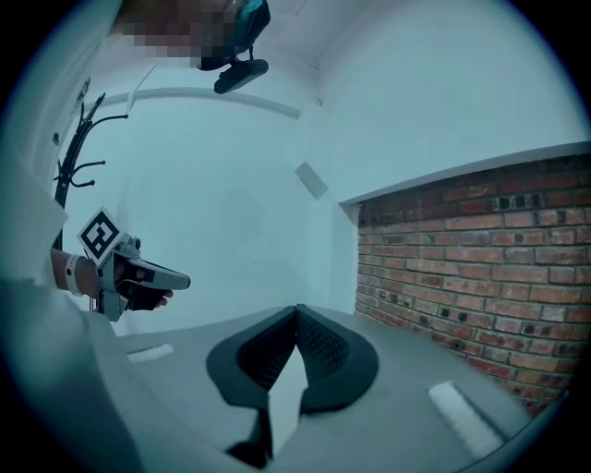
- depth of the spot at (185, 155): 60 centimetres
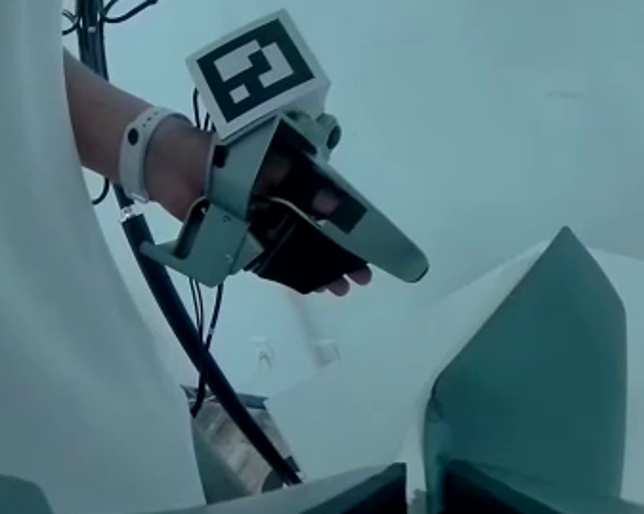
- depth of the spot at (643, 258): 42 centimetres
